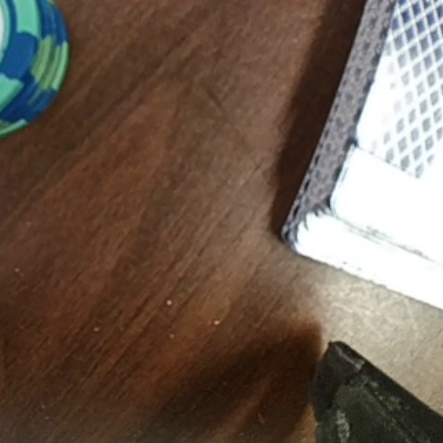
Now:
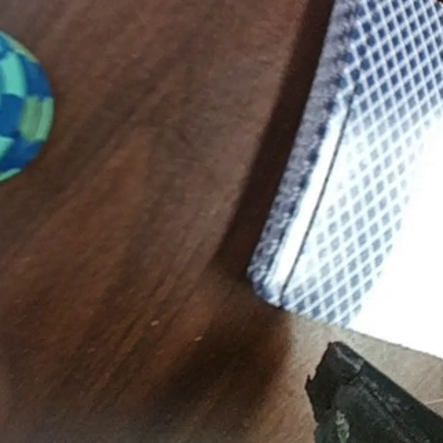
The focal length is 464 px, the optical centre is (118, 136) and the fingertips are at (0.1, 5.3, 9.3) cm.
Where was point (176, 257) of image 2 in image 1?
[198, 229]
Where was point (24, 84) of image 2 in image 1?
[38, 22]
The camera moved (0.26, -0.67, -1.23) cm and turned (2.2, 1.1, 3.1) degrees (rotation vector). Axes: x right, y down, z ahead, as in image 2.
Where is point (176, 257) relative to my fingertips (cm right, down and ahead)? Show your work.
Same point in image 1: (198, 229)
Lens distortion: small
With the camera's turn undone = (198, 229) rotated by (-2.2, -1.1, -3.1) degrees = (195, 243)
Disparity in x = 195 - 176 = 19 px
Pixels from centre = 195 - 118 = 77 px
Depth = (focal length · move right - pixels from centre · move ahead) / disparity = (464 · 0.26 - 77 · (-1.23)) / 19 = (120.64 - (-94.71)) / 19 = 215.35 / 19 = 11.3 cm
Right of the camera = (x - centre x) · depth / focal length = (176 - 118) · 11.3 / 464 = 1.4 cm
Down from the camera = (y - centre y) · depth / focal length = (257 - 136) · 11.3 / 464 = 2.9 cm
From the fingertips = (right, down, depth) - fingertips = (1.4, 2.9, 11.3) - (0.1, 5.3, 9.3) = (1.3, -2.4, 2.0) cm
Between the fingers? no
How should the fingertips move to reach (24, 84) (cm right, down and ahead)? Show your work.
Same point in image 1: (38, 22)
Lens distortion: small
With the camera's turn undone = (38, 22) rotated by (-2.2, -1.1, -3.1) degrees = (24, 45)
Disparity in y = 45 - 84 = -39 px
Pixels from centre = 45 - 136 = -91 px
Depth = (focal length · move down - pixels from centre · move ahead) / disparity = (464 · (-0.67) - (-91) · (-1.23)) / (-39) = (-310.88 - 111.93) / (-39) = -422.81 / (-39) = 10.8 cm
Right of the camera = (x - centre x) · depth / focal length = (24 - 118) · 10.8 / 464 = -2.2 cm
Down from the camera = (y - centre y) · depth / focal length = (84 - 136) · 10.8 / 464 = -1.2 cm
From the fingertips = (right, down, depth) - fingertips = (-2.2, -1.2, 10.8) - (0.1, 5.3, 9.3) = (-2.3, -6.5, 1.5) cm
Between the fingers? no
